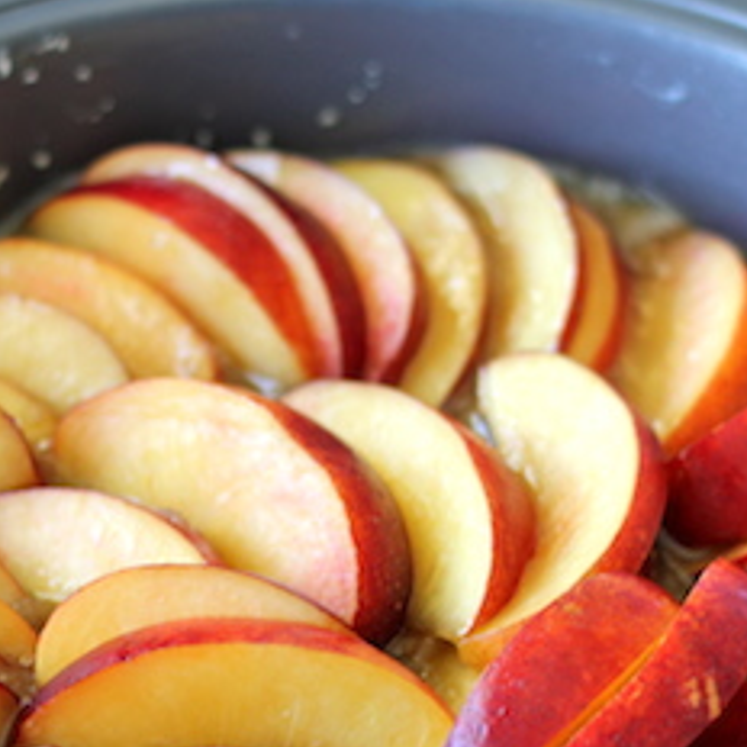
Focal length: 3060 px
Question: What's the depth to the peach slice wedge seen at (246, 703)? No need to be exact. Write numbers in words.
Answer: forty-four centimetres

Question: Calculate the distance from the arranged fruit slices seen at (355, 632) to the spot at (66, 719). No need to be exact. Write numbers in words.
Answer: five centimetres

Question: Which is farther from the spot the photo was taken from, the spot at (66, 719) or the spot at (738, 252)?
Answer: the spot at (738, 252)

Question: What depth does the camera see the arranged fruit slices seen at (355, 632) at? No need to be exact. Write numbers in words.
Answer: forty-seven centimetres

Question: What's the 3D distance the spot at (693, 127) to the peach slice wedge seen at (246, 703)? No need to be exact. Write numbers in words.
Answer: fifteen centimetres

